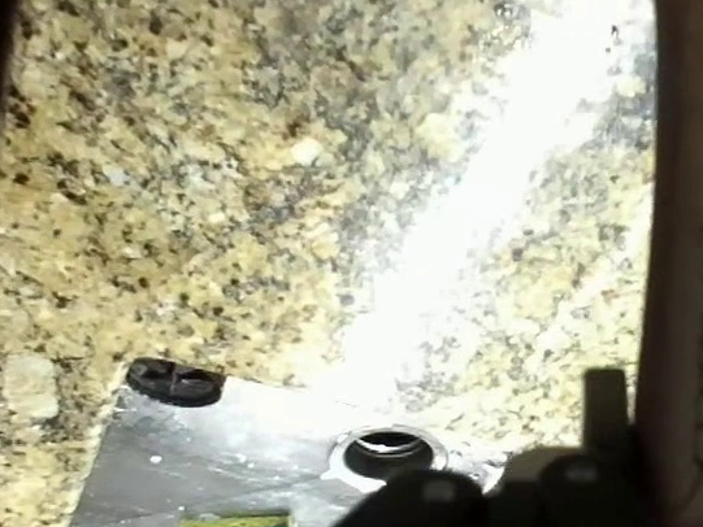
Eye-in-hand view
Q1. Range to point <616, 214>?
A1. 0.498 m.

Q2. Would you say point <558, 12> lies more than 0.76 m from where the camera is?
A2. No.

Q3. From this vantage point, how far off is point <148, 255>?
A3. 0.535 m.

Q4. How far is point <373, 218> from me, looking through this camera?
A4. 0.508 m.

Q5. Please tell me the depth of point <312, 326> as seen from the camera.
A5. 0.570 m.

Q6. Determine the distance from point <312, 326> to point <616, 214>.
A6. 0.189 m.

